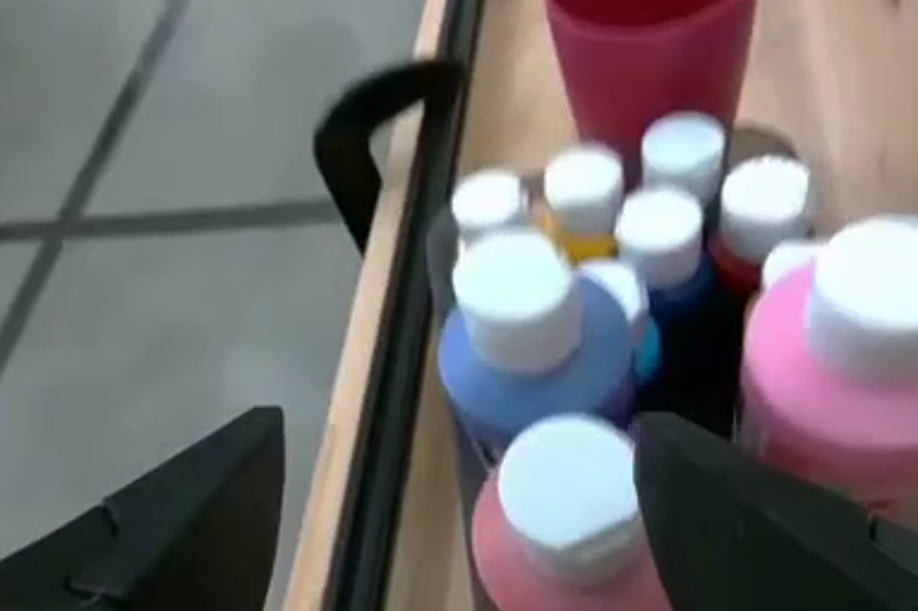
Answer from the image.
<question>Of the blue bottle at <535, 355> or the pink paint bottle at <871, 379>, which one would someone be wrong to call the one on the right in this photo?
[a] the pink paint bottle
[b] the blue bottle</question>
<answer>[b]</answer>
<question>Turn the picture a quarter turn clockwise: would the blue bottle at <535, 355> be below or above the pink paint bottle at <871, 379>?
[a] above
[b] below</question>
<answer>[a]</answer>
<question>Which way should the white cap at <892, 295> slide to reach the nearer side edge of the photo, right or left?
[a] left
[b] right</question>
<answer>[b]</answer>
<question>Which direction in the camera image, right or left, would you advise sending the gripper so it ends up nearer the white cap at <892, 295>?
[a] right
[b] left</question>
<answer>[a]</answer>
